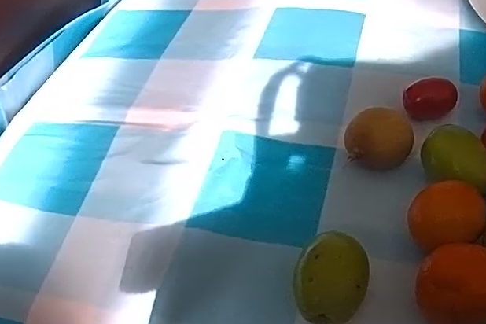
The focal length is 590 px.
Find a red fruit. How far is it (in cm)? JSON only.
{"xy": [428, 98], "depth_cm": 26.3}
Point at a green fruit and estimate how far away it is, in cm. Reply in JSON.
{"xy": [332, 268], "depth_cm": 20.6}
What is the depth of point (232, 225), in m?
0.249
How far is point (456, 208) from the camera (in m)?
0.210
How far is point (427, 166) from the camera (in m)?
0.238
